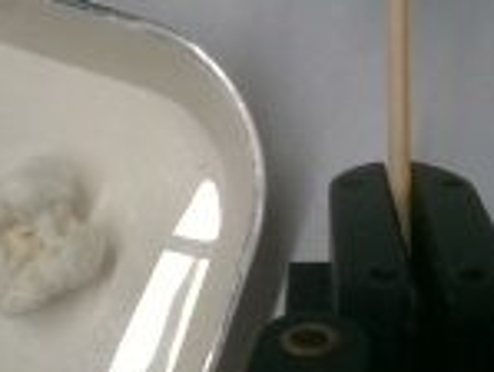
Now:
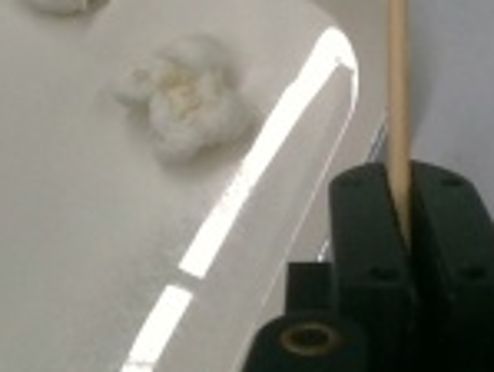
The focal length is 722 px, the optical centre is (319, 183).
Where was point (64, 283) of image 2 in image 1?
out of view
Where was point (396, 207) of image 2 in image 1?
on the gripper
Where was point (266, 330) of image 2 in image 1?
on the gripper
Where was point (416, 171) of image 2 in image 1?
on the gripper
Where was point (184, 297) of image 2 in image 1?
out of view
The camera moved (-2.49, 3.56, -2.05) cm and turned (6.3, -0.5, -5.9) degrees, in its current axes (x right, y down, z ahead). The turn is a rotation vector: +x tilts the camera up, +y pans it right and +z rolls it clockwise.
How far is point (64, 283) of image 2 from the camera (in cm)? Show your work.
In image 1: out of view, so can't triangulate
Depth ≈ 14.4 cm
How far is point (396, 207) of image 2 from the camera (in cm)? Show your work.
In image 1: it moves with the camera, so can't triangulate
Depth ≈ 9.5 cm
